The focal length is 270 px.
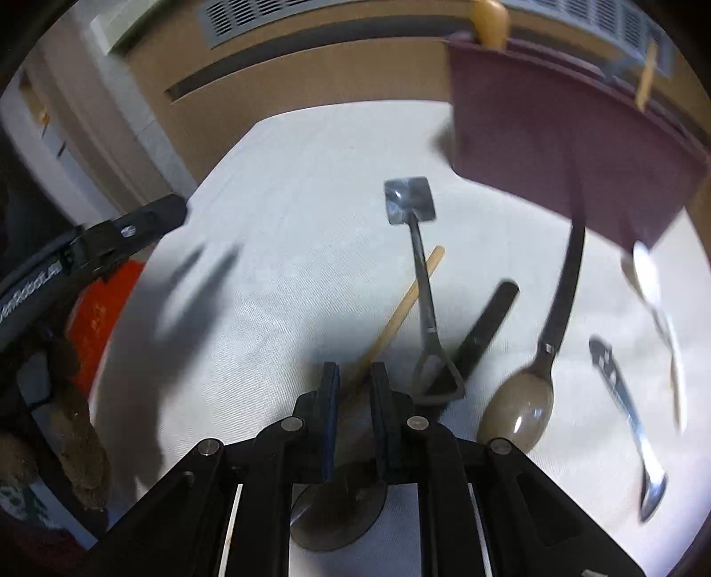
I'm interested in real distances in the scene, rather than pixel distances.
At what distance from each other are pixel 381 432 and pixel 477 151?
180mm

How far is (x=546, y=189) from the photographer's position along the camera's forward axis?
14.2 cm

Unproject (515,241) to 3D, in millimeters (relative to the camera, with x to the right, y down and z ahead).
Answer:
(101, -37, 147)

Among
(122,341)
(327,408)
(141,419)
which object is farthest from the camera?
(122,341)

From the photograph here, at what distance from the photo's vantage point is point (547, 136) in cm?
11.0

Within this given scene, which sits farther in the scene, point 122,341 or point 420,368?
point 122,341

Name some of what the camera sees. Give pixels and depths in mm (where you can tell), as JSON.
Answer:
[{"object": "steel spoon", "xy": [622, 391]}, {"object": "wooden spoon", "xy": [400, 306], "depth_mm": 143}, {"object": "purple caddy", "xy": [556, 133], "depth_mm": 104}, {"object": "black stick", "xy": [487, 329], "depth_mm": 126}, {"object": "pale plastic spoon", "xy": [645, 275]}, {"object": "shovel-shaped metal spoon", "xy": [411, 209], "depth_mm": 173}]

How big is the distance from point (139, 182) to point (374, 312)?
1.628 ft

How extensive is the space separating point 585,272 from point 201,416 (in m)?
0.25

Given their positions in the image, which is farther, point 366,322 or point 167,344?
point 167,344

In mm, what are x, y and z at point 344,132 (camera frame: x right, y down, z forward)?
(-9, -174, 244)

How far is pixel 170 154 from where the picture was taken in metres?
0.40

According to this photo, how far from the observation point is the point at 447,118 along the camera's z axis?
23.0cm

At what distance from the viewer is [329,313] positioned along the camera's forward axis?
14.9cm

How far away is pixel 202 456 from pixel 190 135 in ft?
1.76

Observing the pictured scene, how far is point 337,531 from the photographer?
92 mm

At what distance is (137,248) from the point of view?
99 millimetres

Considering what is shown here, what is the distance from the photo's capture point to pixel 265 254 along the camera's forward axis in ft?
0.59
